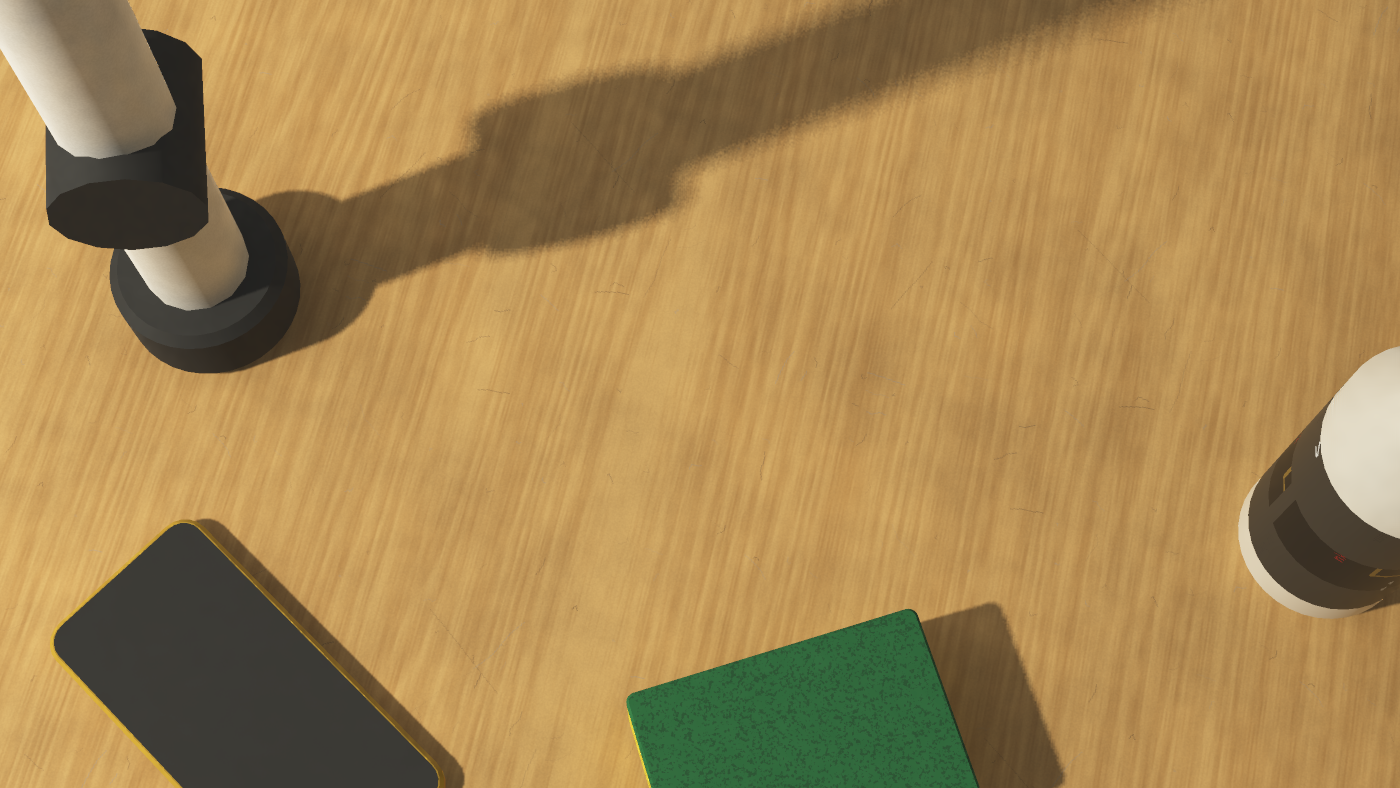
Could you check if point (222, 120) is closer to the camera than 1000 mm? Yes.
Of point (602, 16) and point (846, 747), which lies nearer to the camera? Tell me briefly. point (846, 747)
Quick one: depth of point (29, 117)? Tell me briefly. About 833 mm from the camera.
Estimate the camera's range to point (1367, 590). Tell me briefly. Its depth is about 719 mm.
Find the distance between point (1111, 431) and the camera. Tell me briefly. Roughly 787 mm from the viewpoint.
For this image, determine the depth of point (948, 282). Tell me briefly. About 809 mm.
